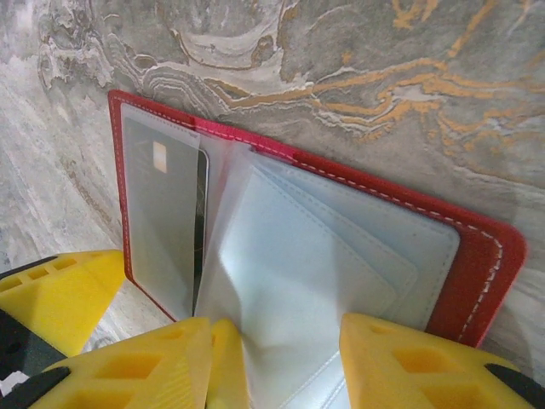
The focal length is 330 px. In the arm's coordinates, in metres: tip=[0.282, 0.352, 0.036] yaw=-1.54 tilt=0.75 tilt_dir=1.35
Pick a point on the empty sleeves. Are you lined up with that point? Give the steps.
Empty sleeves: pixel (298, 273)
Going straight down, the gripper lands at: (307, 309)
Gap right in the picture ≈ -0.004 m
Gap up in the picture ≈ 0.011 m
Picture right, in the arm's axes = (cos(yaw), sin(yaw)) = (cos(-1.54), sin(-1.54)) = (0.031, -1.000)
Picture up, in the arm's axes = (-sin(yaw), cos(yaw)) = (1.000, 0.031)
Move = gap right · picture right + gap up · picture up = -0.004 · (0.031, -1.000) + 0.011 · (1.000, 0.031) = (0.011, 0.004) m
Target = tip + move = (0.282, 0.352) + (0.011, 0.004) = (0.293, 0.356) m
Length of the move = √(0.011² + 0.004²) = 0.012 m
Lined up (within 0.02 m)? 0.012 < 0.02, so yes
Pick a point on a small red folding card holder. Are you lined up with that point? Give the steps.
Small red folding card holder: pixel (477, 273)
Going straight down, the gripper lands at: (307, 309)
Gap right in the picture ≈ 0.042 m
Gap up in the picture ≈ 0.025 m
Picture right, in the arm's axes = (cos(yaw), sin(yaw)) = (cos(-1.54), sin(-1.54)) = (0.031, -1.000)
Picture up, in the arm's axes = (-sin(yaw), cos(yaw)) = (1.000, 0.031)
Move = gap right · picture right + gap up · picture up = 0.042 · (0.031, -1.000) + 0.025 · (1.000, 0.031) = (0.026, -0.041) m
Target = tip + move = (0.282, 0.352) + (0.026, -0.041) = (0.308, 0.311) m
Length of the move = √(0.026² + (-0.041)²) = 0.049 m
Lined up (within 0.02 m)? 0.049 ≥ 0.02, so no
